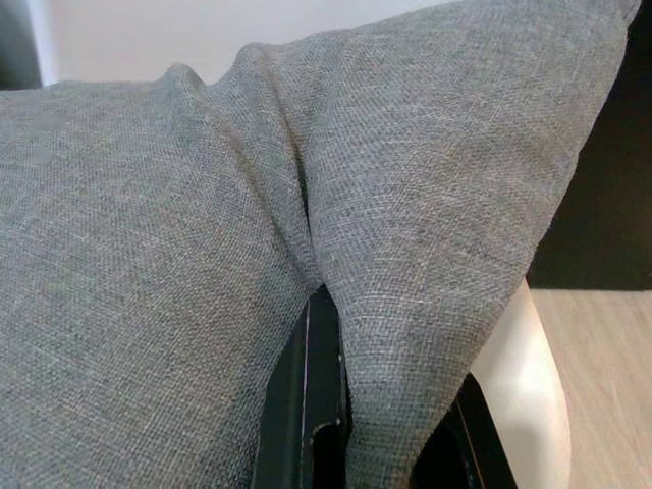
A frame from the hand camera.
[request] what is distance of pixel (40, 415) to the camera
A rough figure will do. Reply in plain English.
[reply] Along the camera's viewing axis, pixel (40, 415) is 75 mm out.
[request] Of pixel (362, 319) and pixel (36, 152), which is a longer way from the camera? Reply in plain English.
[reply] Comparing pixel (36, 152) and pixel (362, 319), the more distant object is pixel (36, 152).
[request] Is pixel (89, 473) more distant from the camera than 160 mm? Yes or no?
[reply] No
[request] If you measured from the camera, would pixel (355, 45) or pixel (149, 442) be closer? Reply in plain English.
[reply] Of pixel (355, 45) and pixel (149, 442), the one in front from the camera's view is pixel (149, 442).
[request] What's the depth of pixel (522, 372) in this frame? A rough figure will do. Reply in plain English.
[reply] From the viewpoint of this photo, pixel (522, 372) is 140 mm away.
